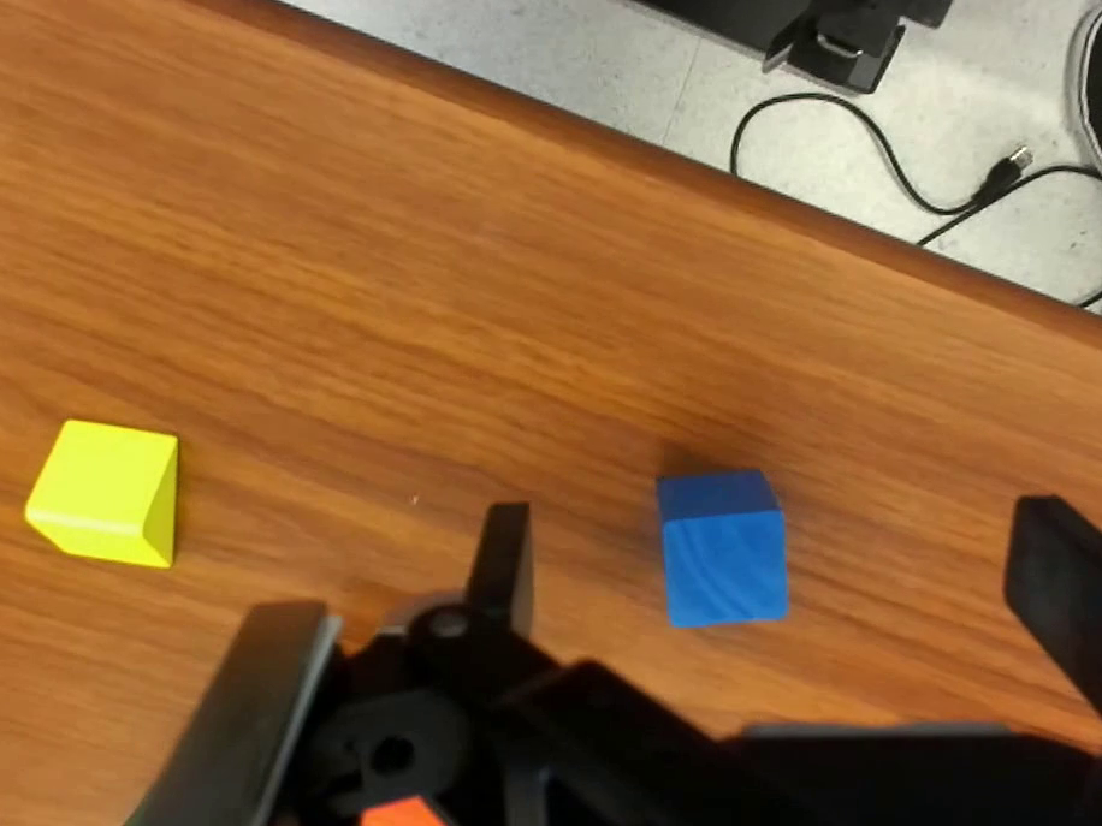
- estimated depth of the plain blue cube-shaped block: 8.3 inches
- the plain blue cube-shaped block breadth: 1.2 inches
